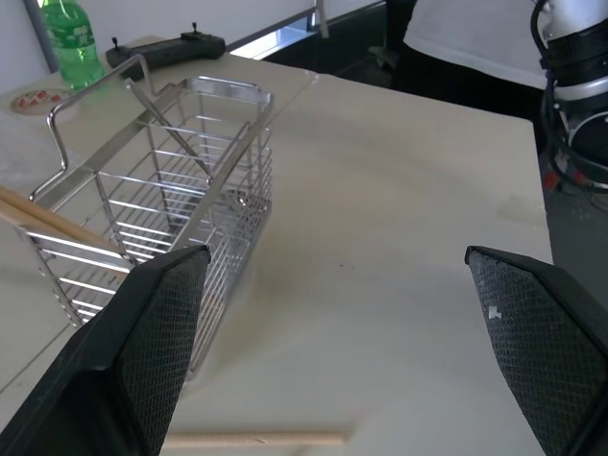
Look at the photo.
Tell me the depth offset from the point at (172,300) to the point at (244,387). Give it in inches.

7.7

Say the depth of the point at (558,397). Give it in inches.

2.6

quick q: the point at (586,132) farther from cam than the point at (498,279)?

yes

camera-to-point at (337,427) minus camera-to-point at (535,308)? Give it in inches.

7.2

